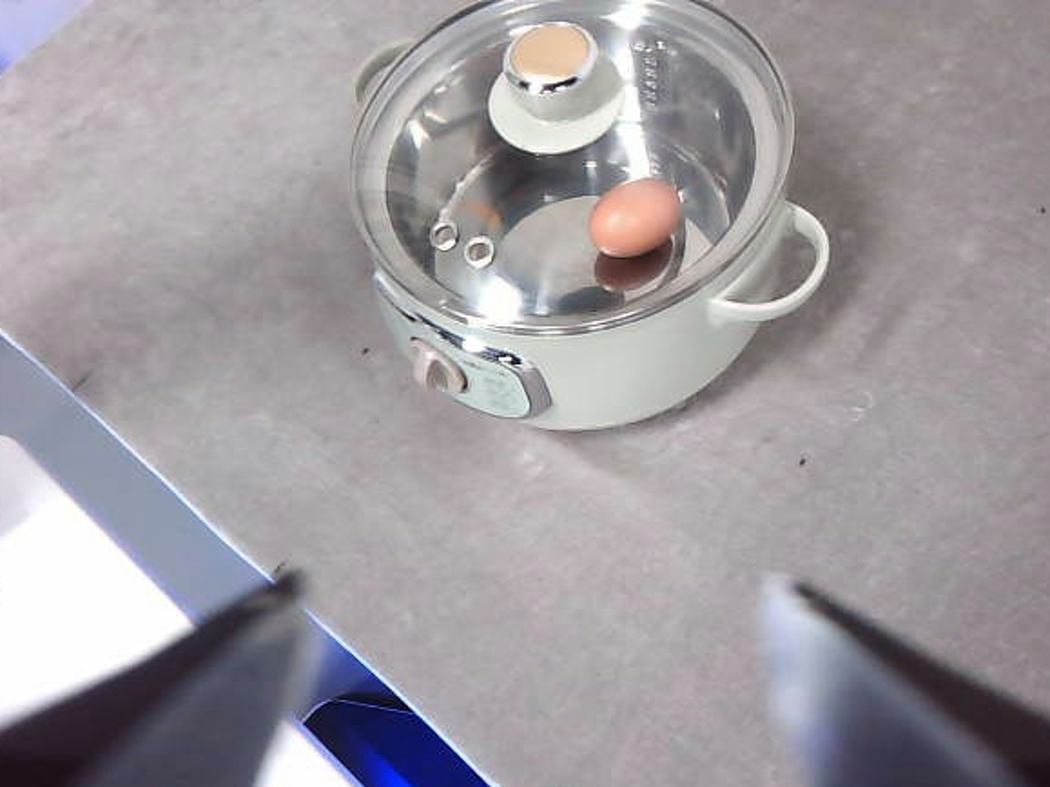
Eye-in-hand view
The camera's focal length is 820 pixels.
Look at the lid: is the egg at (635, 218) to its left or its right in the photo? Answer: Right
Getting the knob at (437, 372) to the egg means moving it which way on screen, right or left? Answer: Right
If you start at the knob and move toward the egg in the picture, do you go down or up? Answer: Up
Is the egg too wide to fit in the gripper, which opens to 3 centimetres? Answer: Yes
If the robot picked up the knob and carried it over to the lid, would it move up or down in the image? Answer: Up
